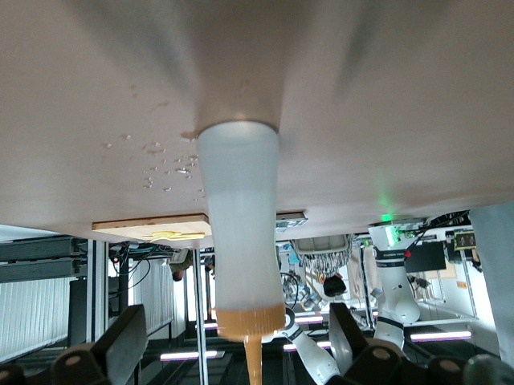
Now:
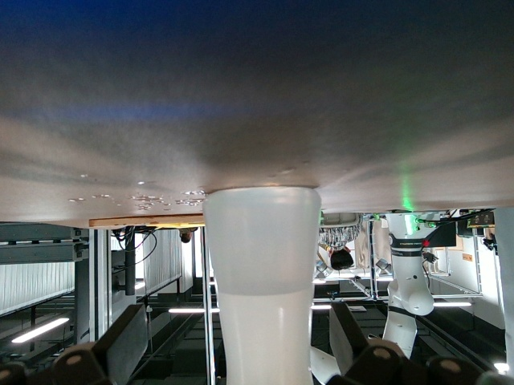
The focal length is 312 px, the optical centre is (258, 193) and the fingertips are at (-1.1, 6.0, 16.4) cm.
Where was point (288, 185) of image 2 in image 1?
[256, 120]
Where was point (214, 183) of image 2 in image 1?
[202, 114]
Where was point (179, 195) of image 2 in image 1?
[177, 142]
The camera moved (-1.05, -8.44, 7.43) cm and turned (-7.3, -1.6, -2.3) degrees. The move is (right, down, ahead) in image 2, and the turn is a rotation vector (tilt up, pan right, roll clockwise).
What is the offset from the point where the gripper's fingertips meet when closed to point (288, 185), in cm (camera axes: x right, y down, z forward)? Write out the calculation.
In image 1: (256, 120)
Lens distortion: small
Corrected for the turn = (256, 120) rotated by (7.3, 1.6, 2.3) degrees = (269, 77)
Shift in y = 77 - 185 = -108 px
Pixels from centre = 77 - 193 = -116 px
Depth = (focal length × move down - pixels from centre × move ahead) / shift = (312 × (-8.44) - (-116) × 7.43) / (-108) = (-2633.28 - (-861.88)) / (-108) = -1771.4 / (-108) = 16.4 cm
Right of the camera = (x - centre x) × depth / focal length = (288 - 258) × 16.4 / 312 = 1.6 cm
Down from the camera = (y - centre y) × depth / focal length = (185 - 193) × 16.4 / 312 = -0.4 cm
From the fingertips = (right, down, depth) - fingertips = (1.6, -0.4, 16.4) - (-1.1, 6.0, 16.4) = (2.7, -6.4, 0.0) cm
Is that point where the fingertips would close? no
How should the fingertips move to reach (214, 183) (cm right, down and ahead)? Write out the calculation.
In image 1: (202, 114)
Lens distortion: small
Corrected for the turn = (202, 114) rotated by (7.3, 1.6, 2.3) degrees = (213, 68)
Shift in y = 68 - 183 = -115 px
Pixels from centre = 68 - 193 = -125 px
Depth = (focal length × move down - pixels from centre × move ahead) / shift = (312 × (-8.44) - (-125) × 7.43) / (-115) = (-2633.28 - (-928.75)) / (-115) = -1704.53 / (-115) = 14.8 cm
Right of the camera = (x - centre x) × depth / focal length = (214 - 258) × 14.8 / 312 = -2.1 cm
Down from the camera = (y - centre y) × depth / focal length = (183 - 193) × 14.8 / 312 = -0.5 cm
From the fingertips = (right, down, depth) - fingertips = (-2.1, -0.5, 14.8) - (-1.1, 6.0, 16.4) = (-1.0, -6.5, -1.6) cm
Is that point where the fingertips would close? no
